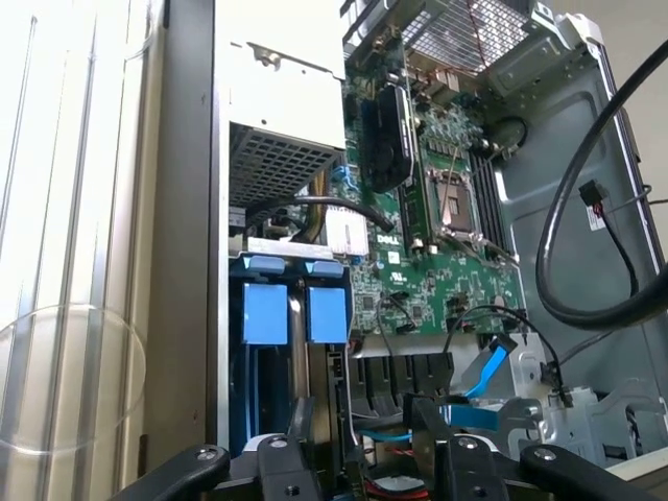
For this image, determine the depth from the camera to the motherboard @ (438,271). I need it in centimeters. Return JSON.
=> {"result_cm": 43}
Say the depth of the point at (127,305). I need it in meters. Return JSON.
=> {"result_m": 0.30}
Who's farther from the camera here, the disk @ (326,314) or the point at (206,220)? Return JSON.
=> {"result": "disk @ (326,314)"}
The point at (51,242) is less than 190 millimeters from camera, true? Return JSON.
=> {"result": false}
